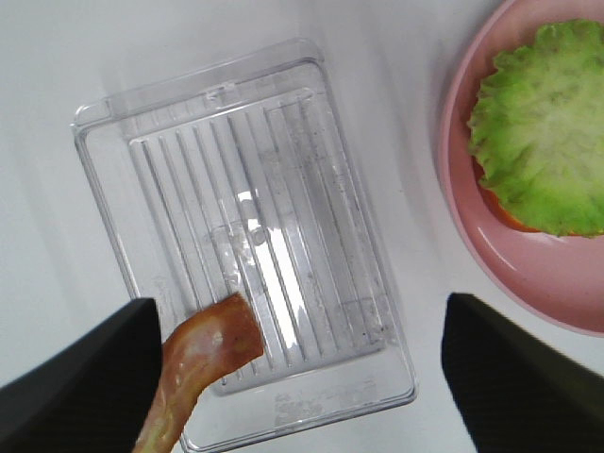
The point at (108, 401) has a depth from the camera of nine centimetres.
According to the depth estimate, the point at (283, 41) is twenty-eight centimetres from the camera.
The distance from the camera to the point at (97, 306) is thirty centimetres.
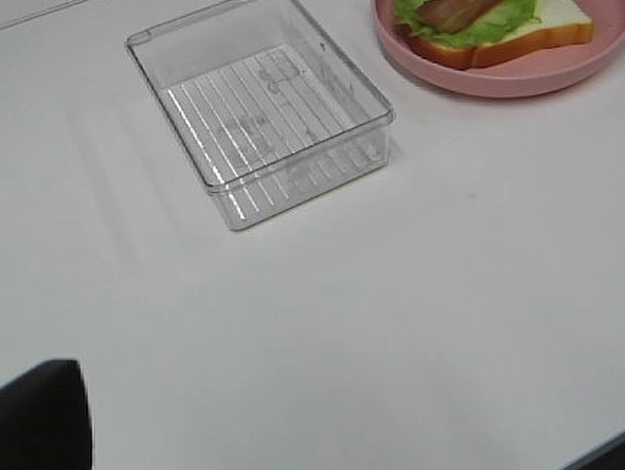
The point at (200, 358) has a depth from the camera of forty-two centimetres.
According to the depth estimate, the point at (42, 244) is forty-nine centimetres from the camera.
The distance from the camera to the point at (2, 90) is sixty-one centimetres.
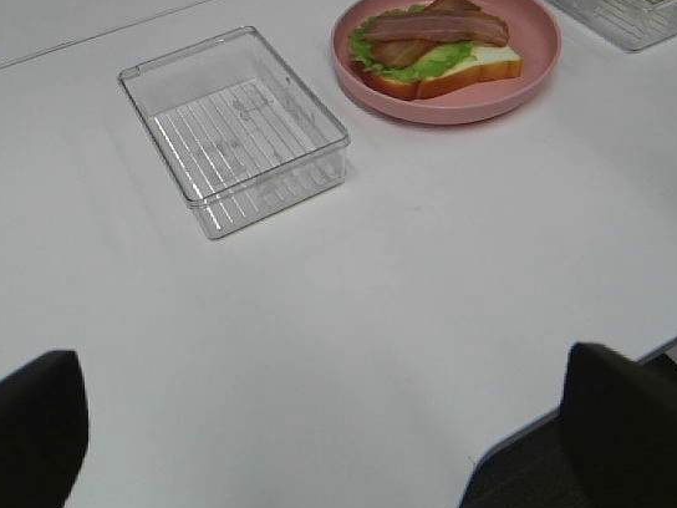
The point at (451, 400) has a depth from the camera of thirty-eight centimetres.
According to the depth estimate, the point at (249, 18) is sixty-six centimetres from the camera.
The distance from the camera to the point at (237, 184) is forty-four centimetres.
